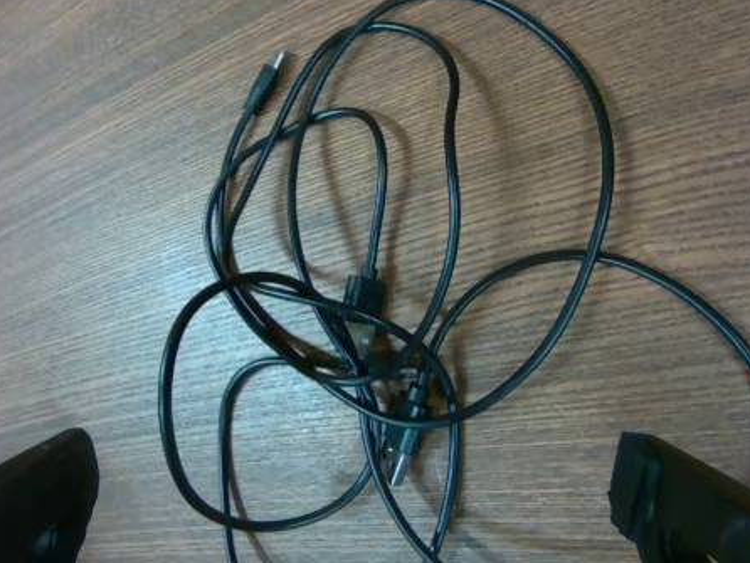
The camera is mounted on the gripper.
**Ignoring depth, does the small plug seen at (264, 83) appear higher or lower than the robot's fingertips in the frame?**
higher

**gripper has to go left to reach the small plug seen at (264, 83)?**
yep

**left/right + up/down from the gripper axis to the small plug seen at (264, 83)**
left: 42 mm and up: 44 mm

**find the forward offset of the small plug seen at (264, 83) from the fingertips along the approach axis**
165 mm

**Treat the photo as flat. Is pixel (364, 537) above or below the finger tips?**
below

